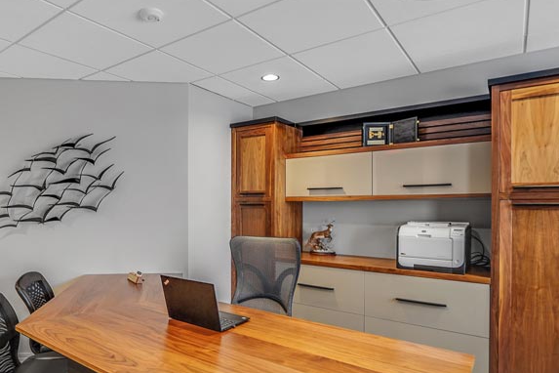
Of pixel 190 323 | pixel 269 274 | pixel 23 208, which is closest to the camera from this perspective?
pixel 190 323

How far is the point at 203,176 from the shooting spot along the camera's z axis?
3644 millimetres

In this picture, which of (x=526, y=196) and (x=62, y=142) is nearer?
(x=526, y=196)

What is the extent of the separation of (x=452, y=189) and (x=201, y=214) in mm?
2105

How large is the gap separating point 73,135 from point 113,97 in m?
0.51

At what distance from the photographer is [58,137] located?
10.6ft

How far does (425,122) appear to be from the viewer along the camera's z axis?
11.4 feet

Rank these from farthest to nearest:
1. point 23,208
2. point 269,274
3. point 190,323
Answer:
point 23,208 > point 269,274 > point 190,323

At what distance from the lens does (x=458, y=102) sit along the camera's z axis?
3.35 metres

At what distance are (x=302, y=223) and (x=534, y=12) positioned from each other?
2470mm

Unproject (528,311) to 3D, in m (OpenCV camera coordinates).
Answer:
(1.56, 0.82, 2.69)

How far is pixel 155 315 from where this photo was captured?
1.86 meters

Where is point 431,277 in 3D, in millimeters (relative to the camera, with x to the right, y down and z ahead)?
(1099, 696, 3028)

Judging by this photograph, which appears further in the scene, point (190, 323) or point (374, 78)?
point (374, 78)

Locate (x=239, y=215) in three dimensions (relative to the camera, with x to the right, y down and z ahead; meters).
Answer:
(-0.46, 0.32, 4.02)

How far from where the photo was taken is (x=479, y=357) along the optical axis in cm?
284

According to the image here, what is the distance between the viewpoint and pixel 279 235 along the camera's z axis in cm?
381

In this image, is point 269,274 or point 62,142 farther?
point 62,142

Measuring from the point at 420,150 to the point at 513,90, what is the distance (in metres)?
0.72

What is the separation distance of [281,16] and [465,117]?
1794 mm

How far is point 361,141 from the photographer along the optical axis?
3.68m

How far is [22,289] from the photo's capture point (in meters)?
2.16

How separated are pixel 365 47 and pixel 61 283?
10.3 feet
